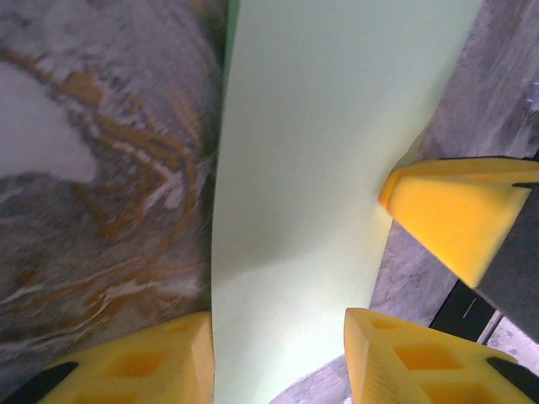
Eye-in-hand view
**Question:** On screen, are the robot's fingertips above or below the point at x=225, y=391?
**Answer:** Above.

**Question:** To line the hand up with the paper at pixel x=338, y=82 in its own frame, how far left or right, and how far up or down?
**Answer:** Right by 1.5 centimeters, up by 6.3 centimeters.

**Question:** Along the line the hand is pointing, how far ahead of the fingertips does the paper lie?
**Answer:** 2.4 centimeters.

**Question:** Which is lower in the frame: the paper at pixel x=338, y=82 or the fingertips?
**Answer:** The fingertips.

